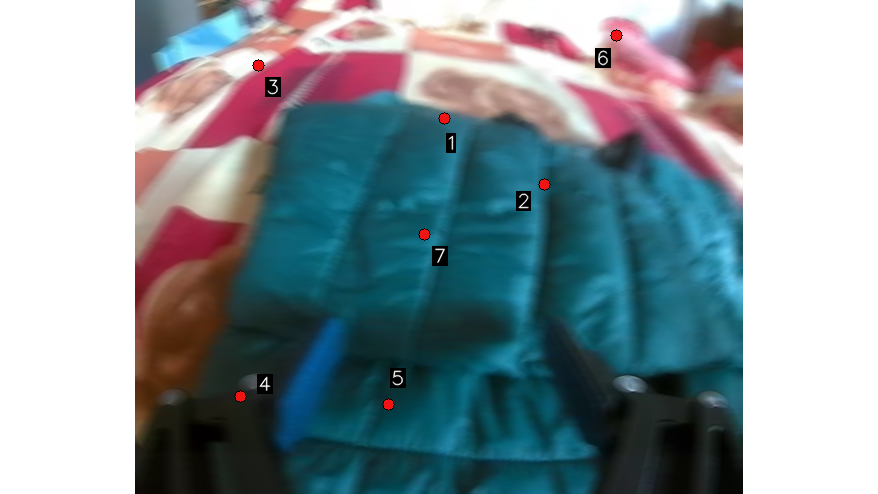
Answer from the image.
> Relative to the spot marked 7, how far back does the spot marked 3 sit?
Estimated 27.9 cm.
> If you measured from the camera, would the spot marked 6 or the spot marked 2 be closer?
The spot marked 2, it seems.
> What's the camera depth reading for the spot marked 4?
Its depth is about 6.4 cm.
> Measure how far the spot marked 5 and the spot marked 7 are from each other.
Just about 7.8 cm.
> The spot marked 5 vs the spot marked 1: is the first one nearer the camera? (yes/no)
yes
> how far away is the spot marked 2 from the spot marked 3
Looks like 54.1 cm.
